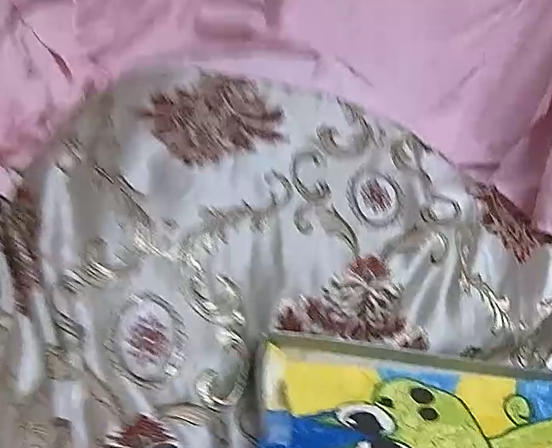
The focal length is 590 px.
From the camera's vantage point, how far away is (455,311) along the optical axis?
0.59 meters

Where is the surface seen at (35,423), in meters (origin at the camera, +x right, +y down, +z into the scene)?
(-0.164, 0.125, 0.356)

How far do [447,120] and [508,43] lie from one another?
185 mm

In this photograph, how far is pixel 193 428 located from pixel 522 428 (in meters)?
0.32

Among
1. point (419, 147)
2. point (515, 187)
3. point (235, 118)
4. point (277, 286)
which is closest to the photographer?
point (277, 286)

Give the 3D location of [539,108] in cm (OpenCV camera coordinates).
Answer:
(39.1, -18.7, 82.8)

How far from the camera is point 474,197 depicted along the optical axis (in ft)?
2.21

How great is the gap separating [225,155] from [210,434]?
0.29m

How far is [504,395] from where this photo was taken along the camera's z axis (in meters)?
0.56

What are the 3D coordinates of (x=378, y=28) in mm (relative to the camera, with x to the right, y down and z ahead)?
(158, -325, 935)

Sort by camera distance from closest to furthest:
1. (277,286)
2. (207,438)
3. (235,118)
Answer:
(207,438)
(277,286)
(235,118)

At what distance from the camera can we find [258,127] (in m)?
0.65

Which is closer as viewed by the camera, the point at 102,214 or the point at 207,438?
the point at 207,438

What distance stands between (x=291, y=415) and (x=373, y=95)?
452mm

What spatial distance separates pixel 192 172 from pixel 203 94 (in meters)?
0.14

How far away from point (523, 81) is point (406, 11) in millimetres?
228

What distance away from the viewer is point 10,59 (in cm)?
72.4

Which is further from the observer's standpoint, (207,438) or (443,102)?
(443,102)

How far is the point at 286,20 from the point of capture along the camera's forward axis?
891mm

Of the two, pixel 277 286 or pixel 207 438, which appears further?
pixel 277 286

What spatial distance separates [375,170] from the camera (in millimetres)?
662

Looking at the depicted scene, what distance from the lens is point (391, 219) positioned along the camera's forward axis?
62.1 cm

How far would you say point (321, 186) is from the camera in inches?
24.50
